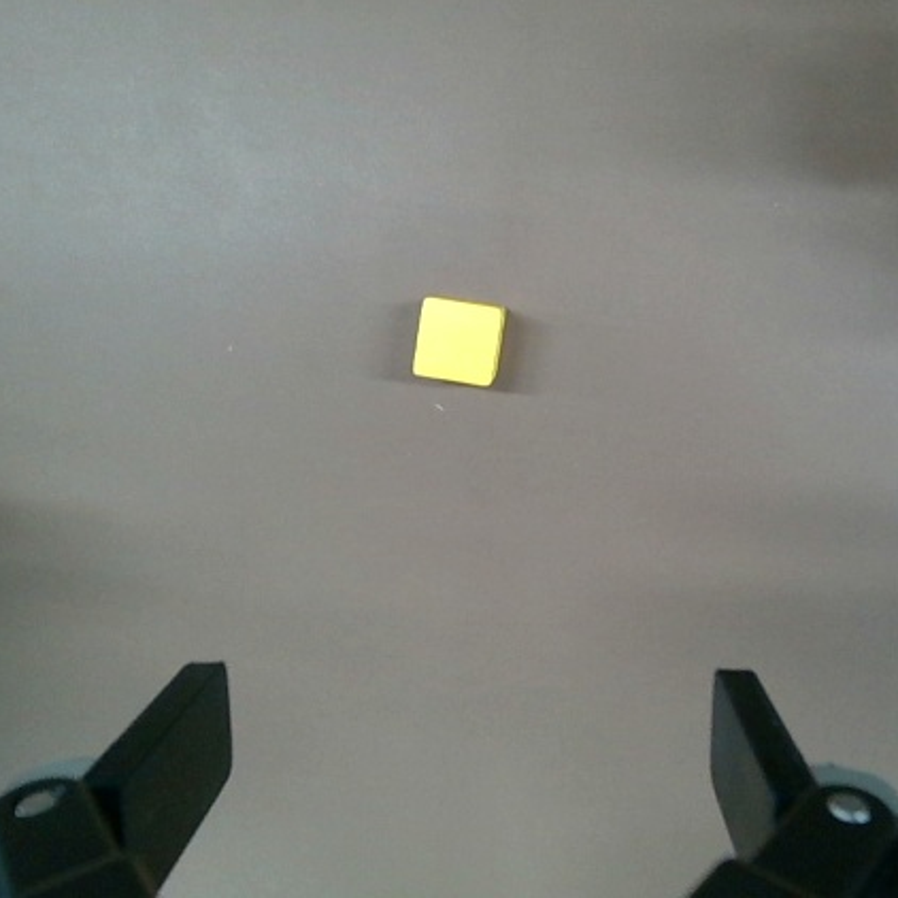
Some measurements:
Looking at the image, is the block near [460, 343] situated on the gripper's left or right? left
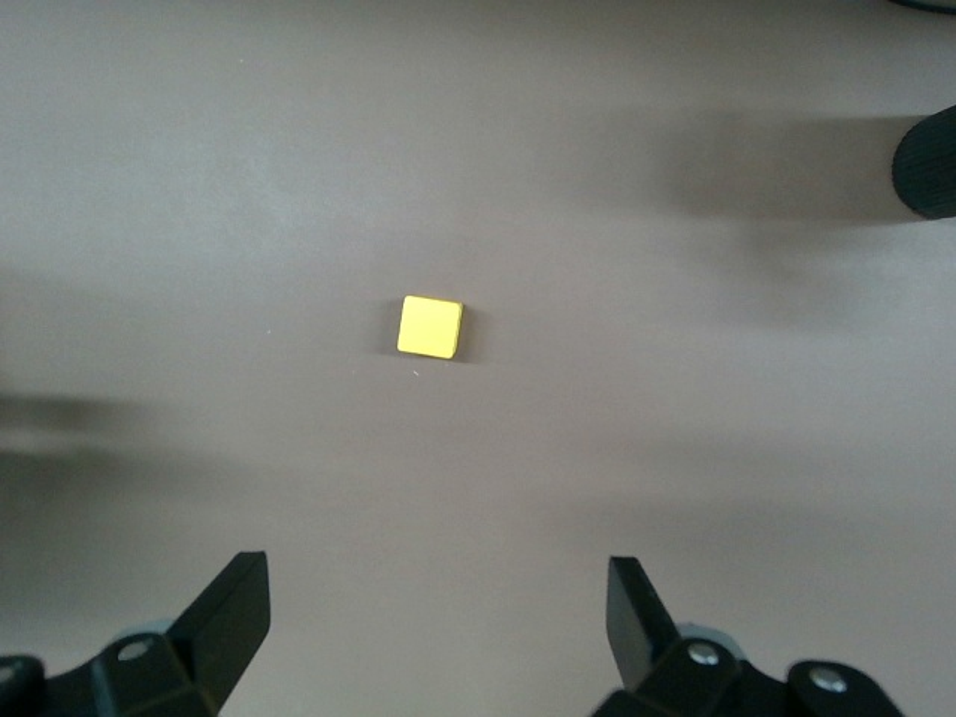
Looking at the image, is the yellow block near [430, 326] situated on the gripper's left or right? left
